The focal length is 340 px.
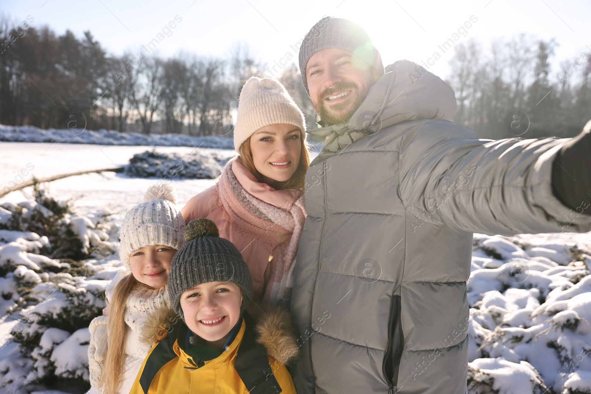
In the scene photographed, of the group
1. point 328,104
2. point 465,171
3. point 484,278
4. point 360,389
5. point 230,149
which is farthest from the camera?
point 230,149

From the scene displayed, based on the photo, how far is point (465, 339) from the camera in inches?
58.6

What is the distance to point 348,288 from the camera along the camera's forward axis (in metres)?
1.40

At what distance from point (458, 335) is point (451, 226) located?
2.18ft

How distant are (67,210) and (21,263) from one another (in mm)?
1204

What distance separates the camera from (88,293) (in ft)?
9.63

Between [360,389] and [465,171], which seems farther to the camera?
[360,389]

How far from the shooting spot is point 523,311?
111 inches

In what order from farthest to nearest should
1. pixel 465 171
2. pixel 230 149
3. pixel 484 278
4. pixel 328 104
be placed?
pixel 230 149
pixel 484 278
pixel 328 104
pixel 465 171

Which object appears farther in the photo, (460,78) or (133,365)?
(460,78)

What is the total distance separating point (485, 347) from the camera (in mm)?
2564

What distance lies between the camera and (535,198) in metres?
0.71

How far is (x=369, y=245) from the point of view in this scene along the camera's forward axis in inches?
52.8

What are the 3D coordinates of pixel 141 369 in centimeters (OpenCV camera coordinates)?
(-68, 77, 151)

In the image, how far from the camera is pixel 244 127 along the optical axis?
6.66 feet

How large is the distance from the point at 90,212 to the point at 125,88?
68.7 feet

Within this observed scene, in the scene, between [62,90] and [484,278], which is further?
[62,90]

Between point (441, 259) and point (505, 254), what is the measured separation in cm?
317

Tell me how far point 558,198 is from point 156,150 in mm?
10287

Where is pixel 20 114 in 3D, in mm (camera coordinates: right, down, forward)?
(-17059, -5110, 21125)

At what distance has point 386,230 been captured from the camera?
4.27 feet

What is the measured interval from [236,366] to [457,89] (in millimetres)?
18451

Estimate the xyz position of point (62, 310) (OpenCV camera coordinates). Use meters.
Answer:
(-1.91, 0.93, 2.79)
